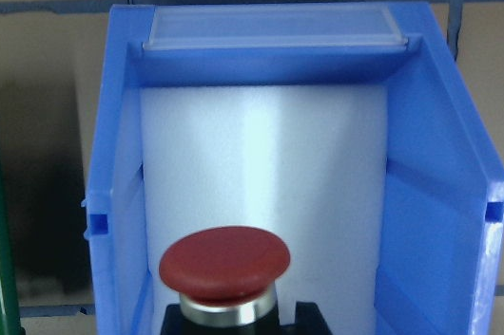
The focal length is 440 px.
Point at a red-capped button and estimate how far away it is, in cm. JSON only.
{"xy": [220, 266], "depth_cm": 13.6}
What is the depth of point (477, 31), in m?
0.325
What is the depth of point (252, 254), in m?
0.142
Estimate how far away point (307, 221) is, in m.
0.324
